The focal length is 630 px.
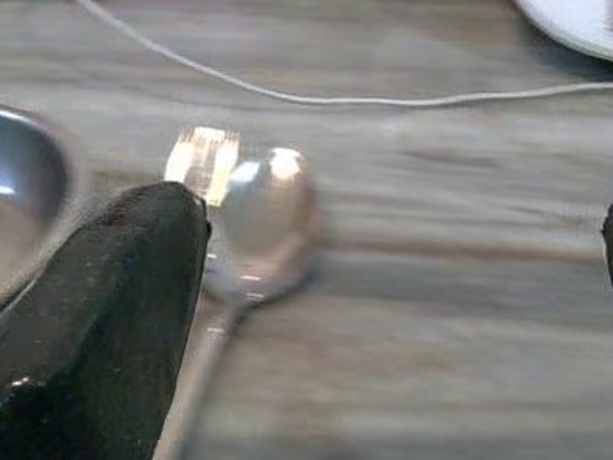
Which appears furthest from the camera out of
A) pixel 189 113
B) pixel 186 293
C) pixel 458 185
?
pixel 189 113

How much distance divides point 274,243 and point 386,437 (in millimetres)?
75

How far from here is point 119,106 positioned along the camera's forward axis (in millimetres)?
331

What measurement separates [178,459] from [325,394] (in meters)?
0.04

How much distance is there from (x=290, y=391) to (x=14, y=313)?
119 millimetres

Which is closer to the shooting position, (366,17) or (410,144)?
(410,144)

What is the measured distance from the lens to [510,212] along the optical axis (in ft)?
0.84

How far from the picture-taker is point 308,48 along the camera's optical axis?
1.360 ft

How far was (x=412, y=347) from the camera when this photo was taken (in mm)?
192

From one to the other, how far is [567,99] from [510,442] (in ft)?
0.84

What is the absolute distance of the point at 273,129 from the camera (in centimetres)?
31.4

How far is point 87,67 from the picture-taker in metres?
0.37

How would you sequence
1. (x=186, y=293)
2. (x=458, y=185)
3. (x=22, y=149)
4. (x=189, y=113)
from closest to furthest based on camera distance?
(x=186, y=293)
(x=22, y=149)
(x=458, y=185)
(x=189, y=113)

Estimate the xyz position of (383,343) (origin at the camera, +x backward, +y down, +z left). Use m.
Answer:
(-0.194, 0.035, -0.024)

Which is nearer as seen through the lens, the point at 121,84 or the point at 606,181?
the point at 606,181

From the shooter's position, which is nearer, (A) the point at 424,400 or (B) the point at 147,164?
(A) the point at 424,400

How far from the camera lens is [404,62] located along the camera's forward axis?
1.314 ft

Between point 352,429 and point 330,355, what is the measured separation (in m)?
0.03

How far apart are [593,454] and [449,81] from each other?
0.26m

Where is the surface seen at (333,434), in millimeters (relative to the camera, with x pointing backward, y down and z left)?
(-166, 53, -7)

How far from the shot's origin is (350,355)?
0.19 m

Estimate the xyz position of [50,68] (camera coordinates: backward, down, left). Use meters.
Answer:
(-0.370, -0.092, 0.146)

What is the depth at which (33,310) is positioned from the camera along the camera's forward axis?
0.222 ft
